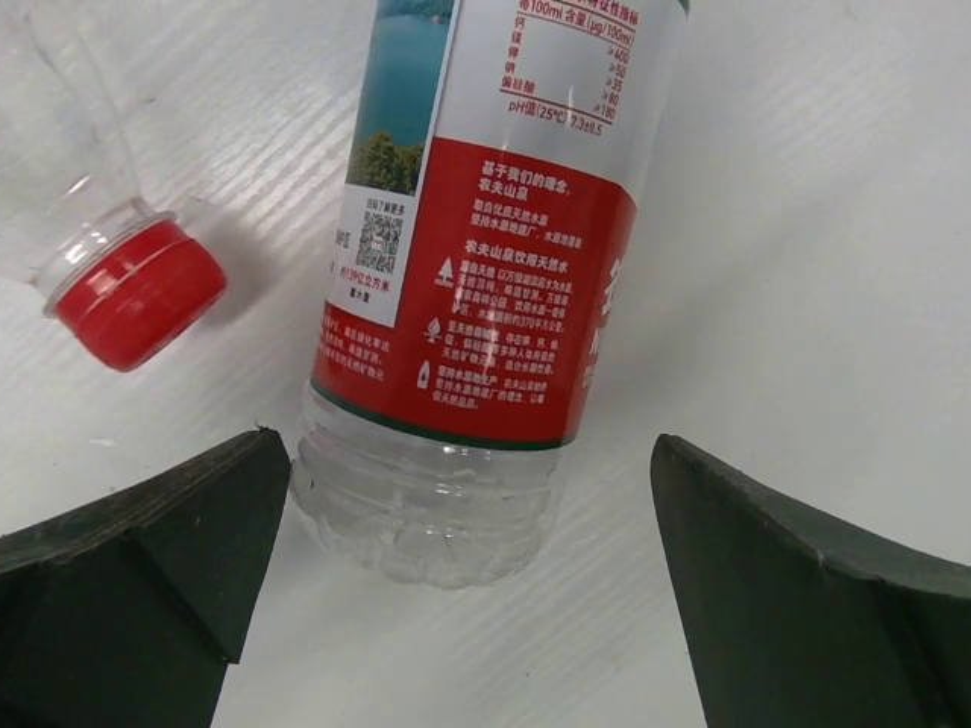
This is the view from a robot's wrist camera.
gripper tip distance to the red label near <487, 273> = 46 millimeters
